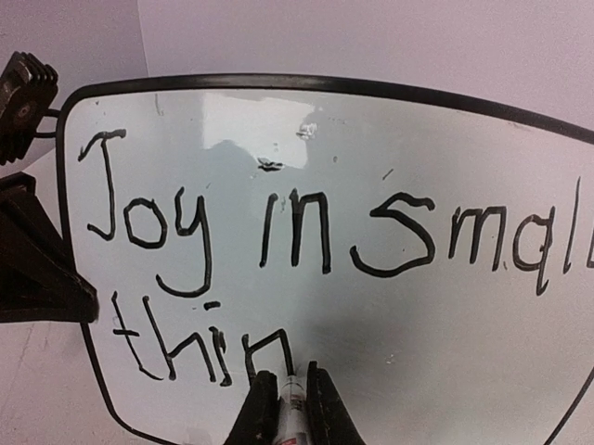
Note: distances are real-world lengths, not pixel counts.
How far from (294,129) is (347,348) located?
86 millimetres

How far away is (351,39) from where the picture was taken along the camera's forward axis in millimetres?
437

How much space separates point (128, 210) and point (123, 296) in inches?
1.64

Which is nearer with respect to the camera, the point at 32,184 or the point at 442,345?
the point at 442,345

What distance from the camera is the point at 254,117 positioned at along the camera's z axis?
0.10m

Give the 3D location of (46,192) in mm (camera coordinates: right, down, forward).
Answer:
(-386, -49, 408)

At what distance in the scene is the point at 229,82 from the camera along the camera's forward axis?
10.2 cm

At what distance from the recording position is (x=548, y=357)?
0.11 meters

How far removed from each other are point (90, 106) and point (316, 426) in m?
0.14

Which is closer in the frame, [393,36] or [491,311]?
[491,311]

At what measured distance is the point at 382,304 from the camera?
114 mm

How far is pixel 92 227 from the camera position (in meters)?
0.12

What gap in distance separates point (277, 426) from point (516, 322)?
0.348 feet

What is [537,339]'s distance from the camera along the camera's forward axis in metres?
0.11

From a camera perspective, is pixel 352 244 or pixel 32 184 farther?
pixel 32 184

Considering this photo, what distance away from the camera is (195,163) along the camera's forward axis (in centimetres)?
11.1

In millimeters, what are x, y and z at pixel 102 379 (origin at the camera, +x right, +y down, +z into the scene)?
(-110, 92, 151)
